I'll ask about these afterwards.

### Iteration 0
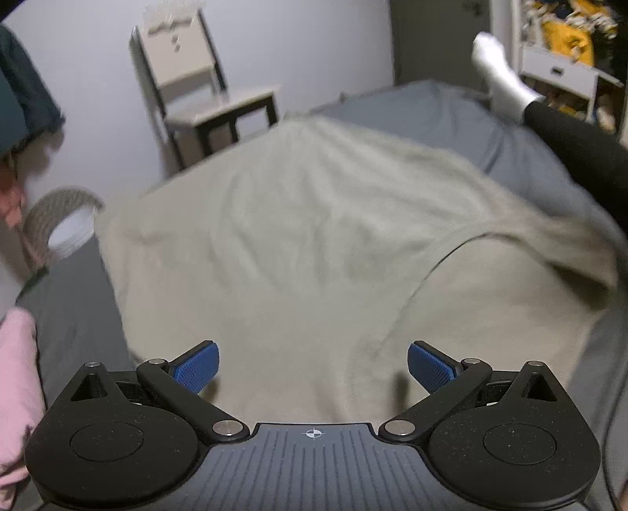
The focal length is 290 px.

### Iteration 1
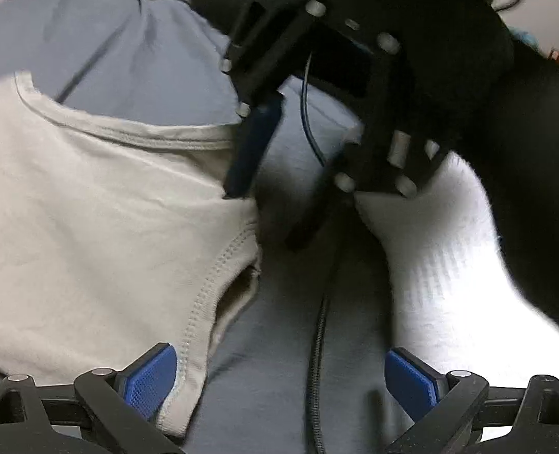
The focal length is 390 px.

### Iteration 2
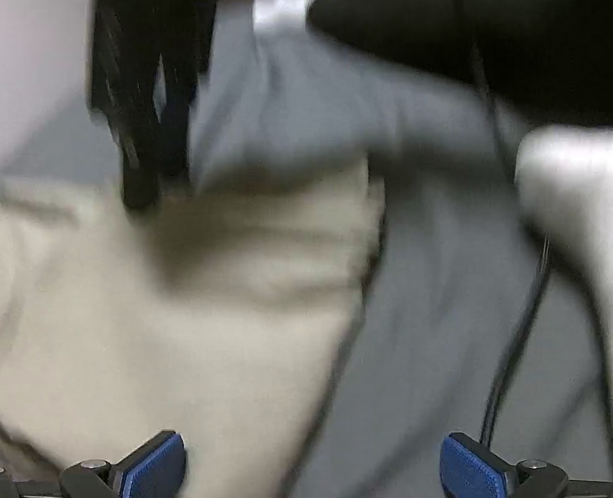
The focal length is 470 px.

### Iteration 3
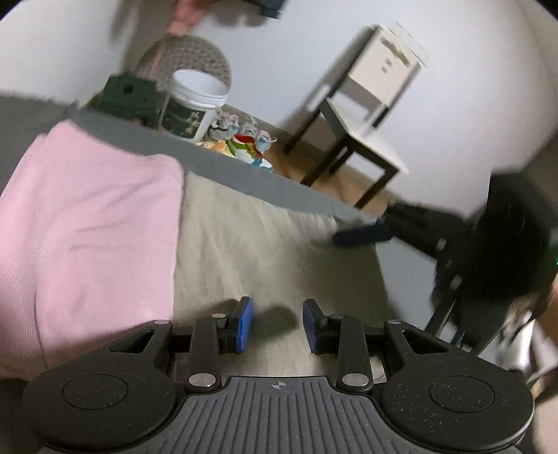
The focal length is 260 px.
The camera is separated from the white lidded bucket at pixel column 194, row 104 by 812 mm.
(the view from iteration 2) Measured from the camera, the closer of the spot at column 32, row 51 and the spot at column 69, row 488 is the spot at column 69, row 488.
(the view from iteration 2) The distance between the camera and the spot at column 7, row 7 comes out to 1459 mm.
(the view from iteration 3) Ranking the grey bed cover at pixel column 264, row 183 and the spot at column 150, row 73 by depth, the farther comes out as the spot at column 150, row 73.
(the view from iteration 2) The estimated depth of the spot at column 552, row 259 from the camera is 229 mm.
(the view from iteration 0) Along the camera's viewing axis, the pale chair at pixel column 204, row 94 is 1225 mm out.
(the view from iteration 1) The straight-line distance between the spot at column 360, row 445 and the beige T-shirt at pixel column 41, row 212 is 210 mm.
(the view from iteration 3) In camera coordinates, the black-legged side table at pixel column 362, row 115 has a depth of 1311 mm.
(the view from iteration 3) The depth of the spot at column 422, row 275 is 339 mm.
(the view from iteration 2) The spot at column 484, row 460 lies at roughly 108 mm from the camera.
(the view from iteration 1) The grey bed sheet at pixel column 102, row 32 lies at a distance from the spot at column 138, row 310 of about 355 mm.
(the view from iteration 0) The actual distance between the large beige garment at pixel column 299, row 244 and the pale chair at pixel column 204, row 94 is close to 1428 mm.
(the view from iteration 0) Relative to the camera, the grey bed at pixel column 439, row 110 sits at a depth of 481 mm.
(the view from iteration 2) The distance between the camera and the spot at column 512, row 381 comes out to 189 mm.
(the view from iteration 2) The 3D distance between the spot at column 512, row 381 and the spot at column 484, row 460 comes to 93 mm.
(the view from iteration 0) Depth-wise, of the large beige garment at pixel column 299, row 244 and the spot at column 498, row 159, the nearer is the large beige garment at pixel column 299, row 244.
